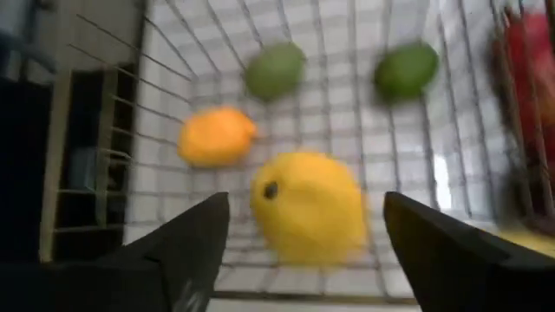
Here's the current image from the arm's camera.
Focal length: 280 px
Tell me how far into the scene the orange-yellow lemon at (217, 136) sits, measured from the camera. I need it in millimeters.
roughly 227 mm
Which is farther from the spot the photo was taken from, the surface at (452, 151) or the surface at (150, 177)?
the surface at (150, 177)
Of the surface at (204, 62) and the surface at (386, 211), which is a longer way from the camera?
the surface at (204, 62)
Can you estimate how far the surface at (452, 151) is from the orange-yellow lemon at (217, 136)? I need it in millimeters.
roughly 194 mm
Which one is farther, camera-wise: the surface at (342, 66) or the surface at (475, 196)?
the surface at (342, 66)
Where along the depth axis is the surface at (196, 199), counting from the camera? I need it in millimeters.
roughly 286 mm
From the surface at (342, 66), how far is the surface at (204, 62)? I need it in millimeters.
roughly 153 mm
